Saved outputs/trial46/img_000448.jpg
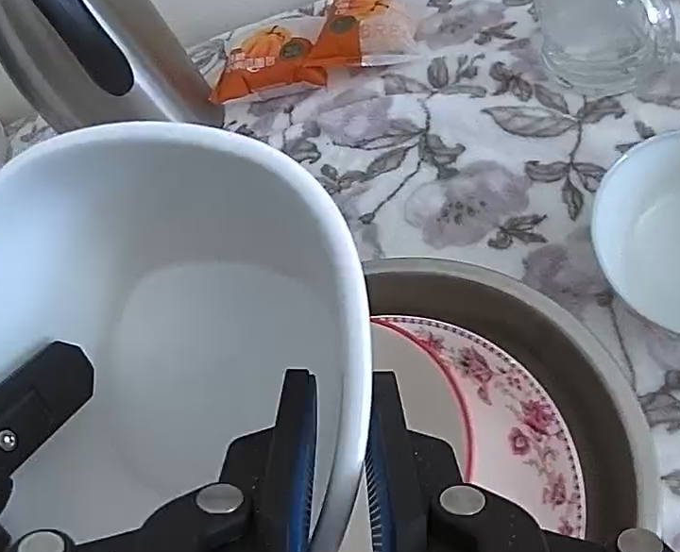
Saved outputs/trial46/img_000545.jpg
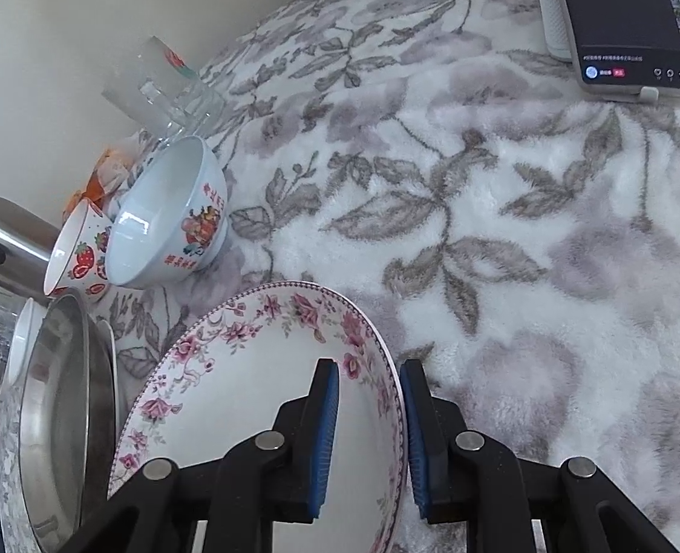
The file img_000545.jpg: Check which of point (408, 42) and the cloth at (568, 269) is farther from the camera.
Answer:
point (408, 42)
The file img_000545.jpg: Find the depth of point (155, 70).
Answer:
about 0.281 m
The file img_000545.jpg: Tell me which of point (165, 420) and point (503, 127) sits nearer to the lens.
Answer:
point (503, 127)
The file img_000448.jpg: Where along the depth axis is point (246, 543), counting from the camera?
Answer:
about 0.076 m
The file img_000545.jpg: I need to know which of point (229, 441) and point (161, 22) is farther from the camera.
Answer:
point (161, 22)
